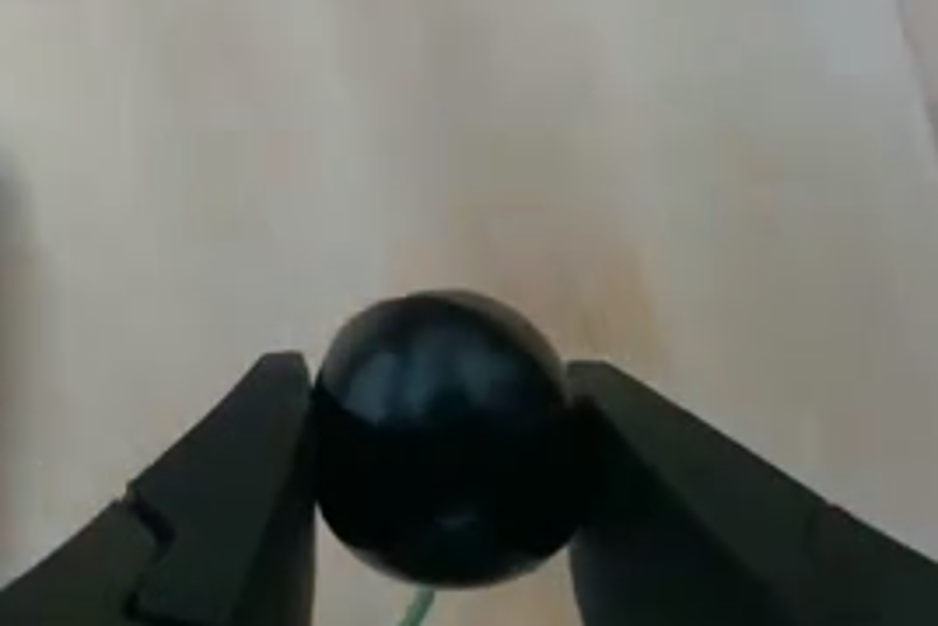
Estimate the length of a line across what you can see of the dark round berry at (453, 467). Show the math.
Real size ≈ 2.5 cm
Edge pixels: (453, 292), (453, 589)
Size in the image = 589 - 292 = 297 px
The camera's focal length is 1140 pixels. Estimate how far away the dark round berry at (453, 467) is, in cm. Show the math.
Distance from the camera = focal length × real size / size in the image = 1140 × 2.5 / 297 = 9.6 cm
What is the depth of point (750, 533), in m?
0.069
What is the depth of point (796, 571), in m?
0.065
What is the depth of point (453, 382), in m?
0.093
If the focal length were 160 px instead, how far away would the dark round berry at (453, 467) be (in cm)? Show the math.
Distance from the camera = focal length × real size / size in the image = 160 × 2.5 / 297 = 1.3 cm
